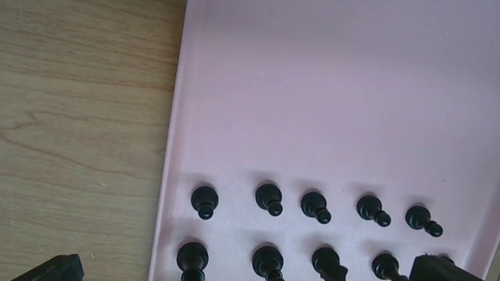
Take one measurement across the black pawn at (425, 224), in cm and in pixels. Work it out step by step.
Actual span ≈ 2.4 cm
Endpoints: (409, 208), (437, 236)
Span in the image = √((437 - 409)² + (236 - 208)²) = 40 px
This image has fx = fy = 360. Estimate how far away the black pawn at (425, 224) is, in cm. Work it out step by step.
Distance from the camera = focal length × actual span / span in the image = 360 × 2.4 / 40 = 21.6 cm
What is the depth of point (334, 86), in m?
0.20
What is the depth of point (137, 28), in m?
0.18
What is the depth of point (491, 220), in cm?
23.4
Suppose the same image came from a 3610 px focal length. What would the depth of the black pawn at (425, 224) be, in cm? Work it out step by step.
Distance from the camera = focal length × actual span / span in the image = 3610 × 2.4 / 40 = 216.6 cm
